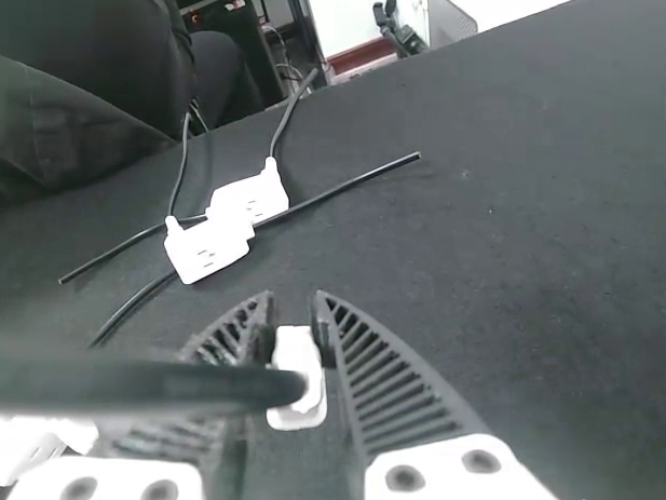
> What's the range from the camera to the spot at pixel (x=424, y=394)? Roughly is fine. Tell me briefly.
Looks like 94 millimeters.
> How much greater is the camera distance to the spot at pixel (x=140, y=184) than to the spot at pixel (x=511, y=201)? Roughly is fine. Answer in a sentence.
That's about 123 millimeters.
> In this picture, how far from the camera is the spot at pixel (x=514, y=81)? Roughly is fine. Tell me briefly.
Maybe 362 millimeters.
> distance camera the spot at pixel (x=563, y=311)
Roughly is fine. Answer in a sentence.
The camera is 243 millimeters from the spot at pixel (x=563, y=311).
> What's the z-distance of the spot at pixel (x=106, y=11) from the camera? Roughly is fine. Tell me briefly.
Maybe 413 millimeters.
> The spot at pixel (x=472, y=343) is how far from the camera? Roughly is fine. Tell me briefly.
About 247 millimeters from the camera.
